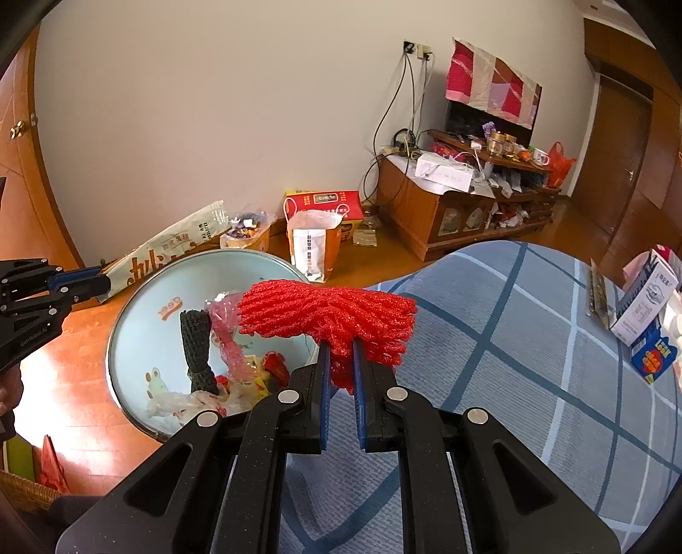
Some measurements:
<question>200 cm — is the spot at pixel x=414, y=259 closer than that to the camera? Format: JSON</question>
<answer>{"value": true}</answer>
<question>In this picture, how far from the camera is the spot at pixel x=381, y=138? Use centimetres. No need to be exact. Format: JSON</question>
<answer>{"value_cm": 124}</answer>
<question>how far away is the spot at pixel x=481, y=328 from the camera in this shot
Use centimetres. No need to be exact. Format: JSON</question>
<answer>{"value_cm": 21}</answer>
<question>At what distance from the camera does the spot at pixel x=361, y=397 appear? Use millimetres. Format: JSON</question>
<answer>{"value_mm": 79}</answer>
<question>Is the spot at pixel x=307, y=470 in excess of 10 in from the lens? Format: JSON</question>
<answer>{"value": false}</answer>
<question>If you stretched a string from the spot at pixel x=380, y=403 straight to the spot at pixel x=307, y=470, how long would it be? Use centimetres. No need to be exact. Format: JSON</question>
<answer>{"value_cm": 11}</answer>
